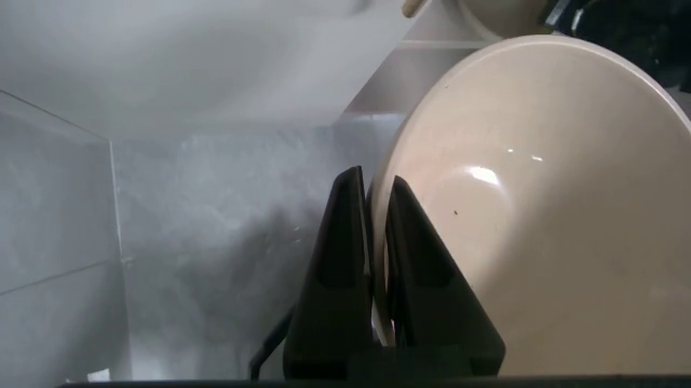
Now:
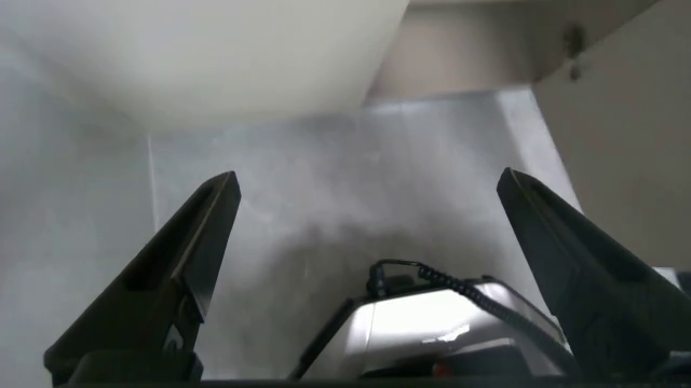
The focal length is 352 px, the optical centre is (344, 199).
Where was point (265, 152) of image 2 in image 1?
[232, 159]
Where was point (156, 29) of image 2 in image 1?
[129, 70]
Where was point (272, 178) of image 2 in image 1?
[239, 185]
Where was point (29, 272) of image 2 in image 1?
out of view
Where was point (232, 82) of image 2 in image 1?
[204, 106]
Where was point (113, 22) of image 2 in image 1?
[84, 64]
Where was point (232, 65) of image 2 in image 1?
[206, 95]
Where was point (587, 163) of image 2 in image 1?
hidden
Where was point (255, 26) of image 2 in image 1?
[232, 70]
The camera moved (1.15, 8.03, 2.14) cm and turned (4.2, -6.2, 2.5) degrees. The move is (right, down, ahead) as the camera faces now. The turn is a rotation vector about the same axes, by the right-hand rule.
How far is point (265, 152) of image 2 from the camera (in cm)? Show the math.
In image 1: (232, 159)
Lens distortion: small
Without the rotation = (232, 159) rotated by (-4.2, 6.2, -2.5) degrees = (272, 190)
Shift in y = 190 - 152 = 38 px
Pixels from centre = 190 - 199 = -9 px
Depth = (focal length · move down - pixels from centre · move ahead) / shift = (352 · 8.03 - (-9) · 2.14) / 38 = (2826.56 - (-19.26)) / 38 = 2845.82 / 38 = 74.9 cm
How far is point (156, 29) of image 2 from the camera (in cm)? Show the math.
In image 1: (129, 70)
Lens distortion: small
Without the rotation = (129, 70) rotated by (-4.2, 6.2, -2.5) degrees = (178, 113)
Shift in y = 113 - 29 = 84 px
Pixels from centre = 113 - 199 = -86 px
Depth = (focal length · move down - pixels from centre · move ahead) / shift = (352 · 8.03 - (-86) · 2.14) / 84 = (2826.56 - (-184.04)) / 84 = 3010.6 / 84 = 35.8 cm
